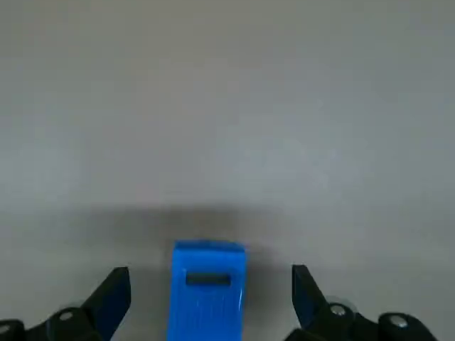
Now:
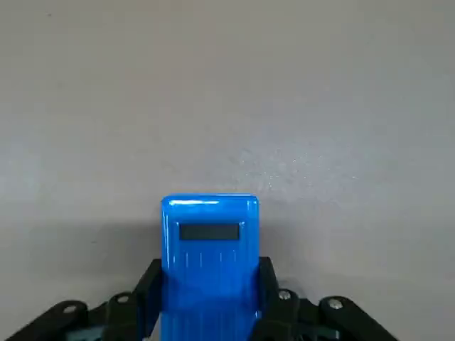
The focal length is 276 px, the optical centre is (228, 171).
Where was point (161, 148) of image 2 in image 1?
[174, 197]
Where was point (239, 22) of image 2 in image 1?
[237, 88]
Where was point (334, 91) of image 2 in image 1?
[314, 149]
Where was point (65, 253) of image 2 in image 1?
[100, 283]
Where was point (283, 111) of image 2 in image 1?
[272, 166]
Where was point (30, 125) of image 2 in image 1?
[65, 177]
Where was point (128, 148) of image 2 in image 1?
[147, 197]
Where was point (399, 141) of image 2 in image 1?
[365, 191]
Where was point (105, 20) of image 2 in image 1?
[123, 86]
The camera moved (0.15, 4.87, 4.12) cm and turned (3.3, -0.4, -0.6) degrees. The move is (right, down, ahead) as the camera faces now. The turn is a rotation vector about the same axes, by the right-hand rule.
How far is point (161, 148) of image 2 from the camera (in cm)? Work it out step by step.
In image 1: (174, 197)
Lens distortion: small
With the camera's turn undone = (174, 197) rotated by (-3.3, 0.4, 0.6) degrees = (175, 213)
Shift in y = 213 − 148 = 65 px
Pixels from centre = 213 − 171 = 42 px
Depth = (focal length × move down − pixels from centre × move ahead) ÷ shift = (276 × 4.87 − 42 × 4.12) ÷ 65 = (1344.12 − 173.04) ÷ 65 = 1171.08 ÷ 65 = 18.0 cm
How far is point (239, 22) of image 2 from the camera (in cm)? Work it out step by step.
In image 1: (237, 88)
Lens distortion: small
With the camera's turn undone = (237, 88) rotated by (-3.3, 0.4, 0.6) degrees = (240, 105)
Shift in y = 105 − 22 = 83 px
Pixels from centre = 105 − 171 = -66 px
Depth = (focal length × move down − pixels from centre × move ahead) ÷ shift = (276 × 4.87 − (-66) × 4.12) ÷ 83 = (1344.12 − (-271.92)) ÷ 83 = 1616.04 ÷ 83 = 19.5 cm
